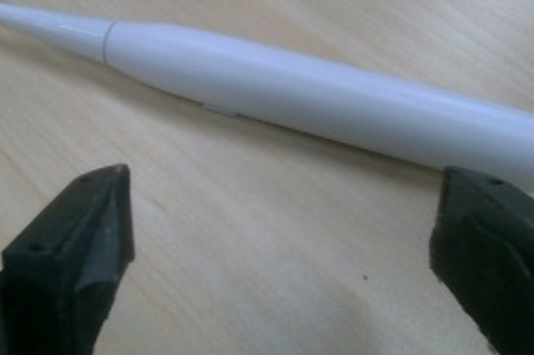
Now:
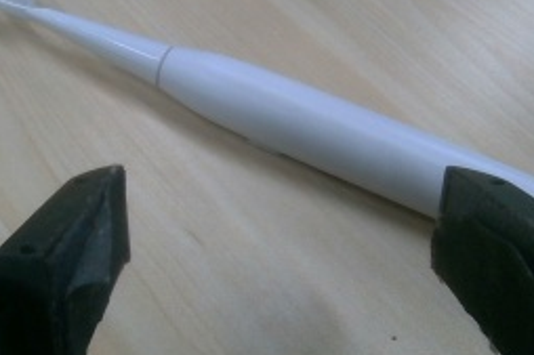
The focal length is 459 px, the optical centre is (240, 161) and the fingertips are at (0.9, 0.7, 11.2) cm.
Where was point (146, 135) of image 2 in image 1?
[100, 113]
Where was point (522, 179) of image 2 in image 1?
[476, 107]
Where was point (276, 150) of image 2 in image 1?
[233, 111]
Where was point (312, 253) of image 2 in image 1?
[276, 205]
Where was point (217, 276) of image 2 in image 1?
[183, 238]
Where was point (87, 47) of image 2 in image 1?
[33, 34]
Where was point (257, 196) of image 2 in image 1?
[216, 158]
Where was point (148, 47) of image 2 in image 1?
[92, 25]
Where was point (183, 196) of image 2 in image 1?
[143, 167]
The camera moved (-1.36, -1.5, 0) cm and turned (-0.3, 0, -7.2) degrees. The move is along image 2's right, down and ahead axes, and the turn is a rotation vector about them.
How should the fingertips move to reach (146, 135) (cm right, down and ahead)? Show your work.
In image 1: (100, 113)
Lens distortion: small
Without the rotation = (100, 113) rotated by (0.3, 0, 7.2) degrees = (107, 93)
Shift in y = 93 − 135 = -42 px
Pixels from centre = 93 − 161 = -68 px
Depth = (focal length × move down − pixels from centre × move ahead) / shift = (459 × (-1.5) − (-68) × 0) / (-42) = (-688.5 − 0) / (-42) = -688.5 / (-42) = 16.4 cm
Right of the camera = (x − centre x) × depth / focal length = (146 − 240) × 16.4 / 459 = -3.4 cm
Down from the camera = (y − centre y) × depth / focal length = (135 − 161) × 16.4 / 459 = -0.9 cm
From the fingertips = (right, down, depth) − fingertips = (-3.4, -0.9, 16.4) − (0.9, 0.7, 11.2) = (-4.3, -1.6, 5.2) cm
Would closing now pinch that exact spot? no
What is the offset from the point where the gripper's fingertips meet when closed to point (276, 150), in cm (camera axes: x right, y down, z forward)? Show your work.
In image 1: (233, 111)
Lens distortion: small
Without the rotation = (233, 111) rotated by (0.3, 0, 7.2) degrees = (239, 108)
Shift in y = 108 − 150 = -42 px
Pixels from centre = 108 − 161 = -53 px
Depth = (focal length × move down − pixels from centre × move ahead) / shift = (459 × (-1.5) − (-53) × 0) / (-42) = (-688.5 − 0) / (-42) = -688.5 / (-42) = 16.4 cm
Right of the camera = (x − centre x) × depth / focal length = (276 − 240) × 16.4 / 459 = 1.3 cm
Down from the camera = (y − centre y) × depth / focal length = (150 − 161) × 16.4 / 459 = -0.4 cm
From the fingertips = (right, down, depth) − fingertips = (1.3, -0.4, 16.4) − (0.9, 0.7, 11.2) = (0.4, -1.1, 5.2) cm
Would closing now pinch that exact spot? no
